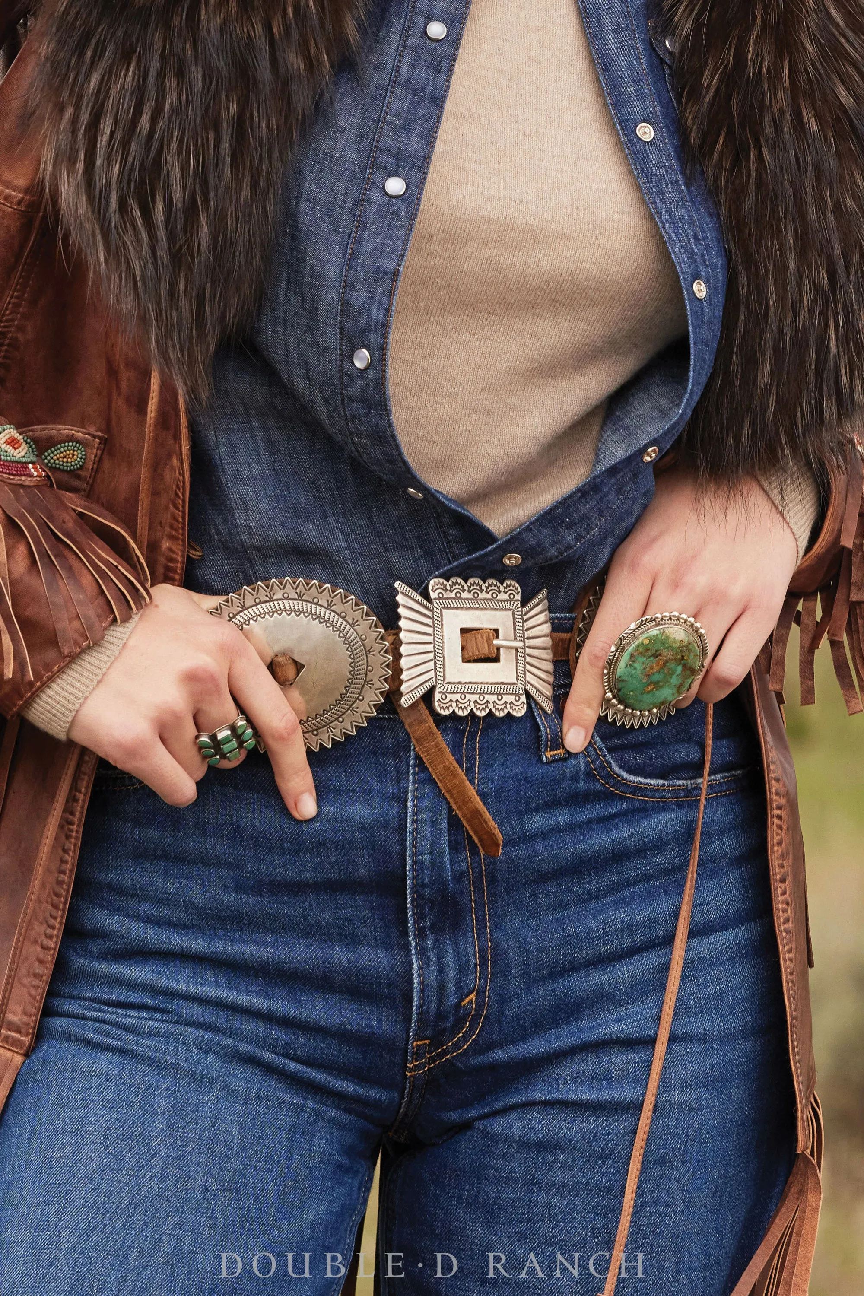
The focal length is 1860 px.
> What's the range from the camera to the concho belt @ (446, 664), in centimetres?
92.0 cm
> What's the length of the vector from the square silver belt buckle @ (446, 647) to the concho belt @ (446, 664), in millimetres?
8 mm
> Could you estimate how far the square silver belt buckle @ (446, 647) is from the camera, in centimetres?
92.1 cm
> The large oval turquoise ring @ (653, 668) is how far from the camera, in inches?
37.1 in
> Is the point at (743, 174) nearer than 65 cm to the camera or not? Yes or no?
no
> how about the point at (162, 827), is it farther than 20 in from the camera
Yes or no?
yes
